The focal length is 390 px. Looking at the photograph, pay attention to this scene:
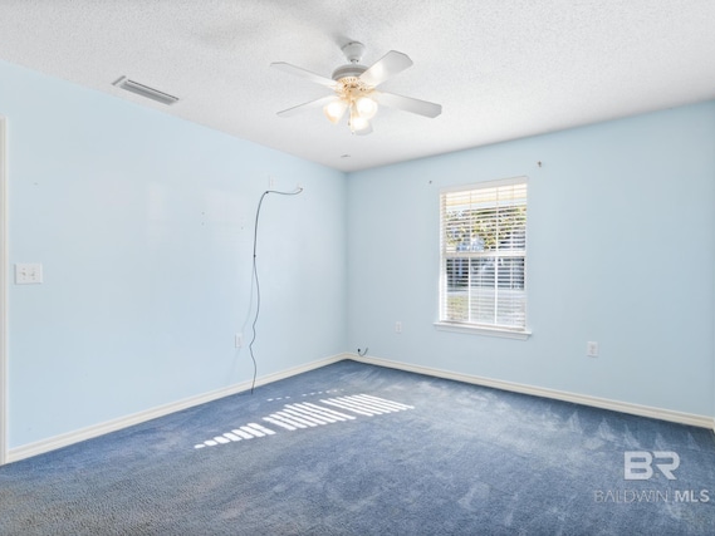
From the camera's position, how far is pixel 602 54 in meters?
2.22

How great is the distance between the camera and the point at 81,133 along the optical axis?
2608 millimetres

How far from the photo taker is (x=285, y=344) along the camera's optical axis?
415 cm

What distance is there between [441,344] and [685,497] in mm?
2329

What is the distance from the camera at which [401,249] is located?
14.8ft

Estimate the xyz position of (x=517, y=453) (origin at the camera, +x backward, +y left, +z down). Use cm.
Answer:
(-247, -100, 117)

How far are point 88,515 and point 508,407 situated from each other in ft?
9.59

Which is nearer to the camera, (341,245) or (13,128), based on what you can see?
(13,128)

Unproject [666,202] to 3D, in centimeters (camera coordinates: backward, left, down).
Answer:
(-299, -234, -49)

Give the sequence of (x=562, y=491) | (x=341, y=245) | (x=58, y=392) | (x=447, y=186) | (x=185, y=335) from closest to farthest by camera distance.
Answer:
(x=562, y=491)
(x=58, y=392)
(x=185, y=335)
(x=447, y=186)
(x=341, y=245)

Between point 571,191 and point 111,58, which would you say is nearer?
point 111,58

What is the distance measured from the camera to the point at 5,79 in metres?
2.30

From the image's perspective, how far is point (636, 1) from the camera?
1.81m

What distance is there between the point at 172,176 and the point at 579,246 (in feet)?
11.3

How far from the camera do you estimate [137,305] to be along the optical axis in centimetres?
291

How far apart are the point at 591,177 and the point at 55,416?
435cm

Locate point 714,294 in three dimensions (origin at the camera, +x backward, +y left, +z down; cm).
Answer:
(-282, -254, 19)

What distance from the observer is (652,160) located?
9.98 ft

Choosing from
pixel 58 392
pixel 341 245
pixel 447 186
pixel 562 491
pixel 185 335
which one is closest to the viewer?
pixel 562 491

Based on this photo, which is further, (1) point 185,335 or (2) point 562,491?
(1) point 185,335

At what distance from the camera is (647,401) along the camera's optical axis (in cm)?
307

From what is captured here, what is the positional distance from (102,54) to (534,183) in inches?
135

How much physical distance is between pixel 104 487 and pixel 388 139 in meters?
3.33
